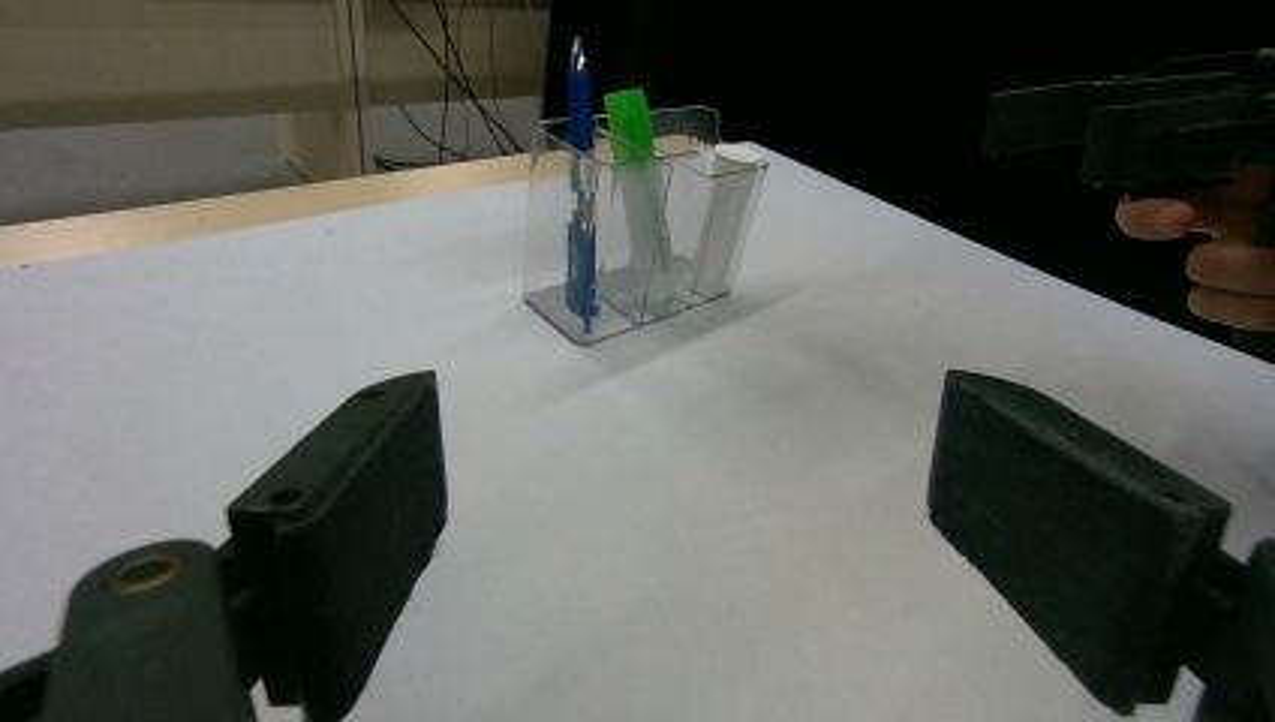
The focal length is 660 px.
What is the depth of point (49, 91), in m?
1.247
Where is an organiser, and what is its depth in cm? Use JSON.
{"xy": [639, 224], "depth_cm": 32.4}
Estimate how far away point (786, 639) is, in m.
0.229
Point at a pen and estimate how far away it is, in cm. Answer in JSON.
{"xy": [581, 233], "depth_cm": 31.9}
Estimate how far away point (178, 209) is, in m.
0.446
